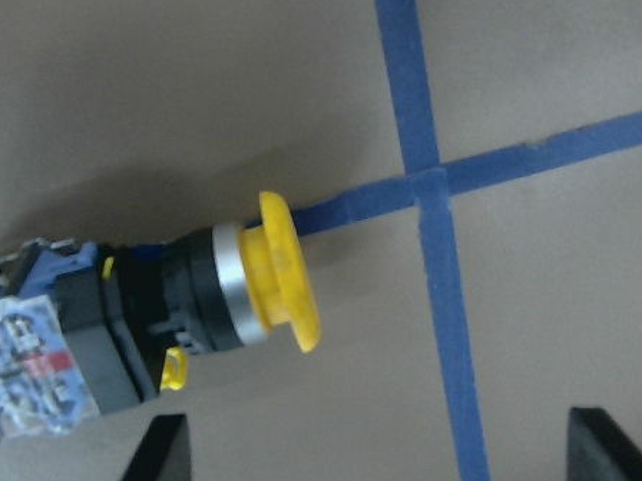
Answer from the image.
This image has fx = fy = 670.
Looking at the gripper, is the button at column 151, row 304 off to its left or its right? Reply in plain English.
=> Should be left.
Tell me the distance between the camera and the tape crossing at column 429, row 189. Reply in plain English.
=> Close to 17.8 cm.
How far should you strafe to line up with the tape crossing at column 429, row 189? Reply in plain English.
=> About 1.6 cm right.
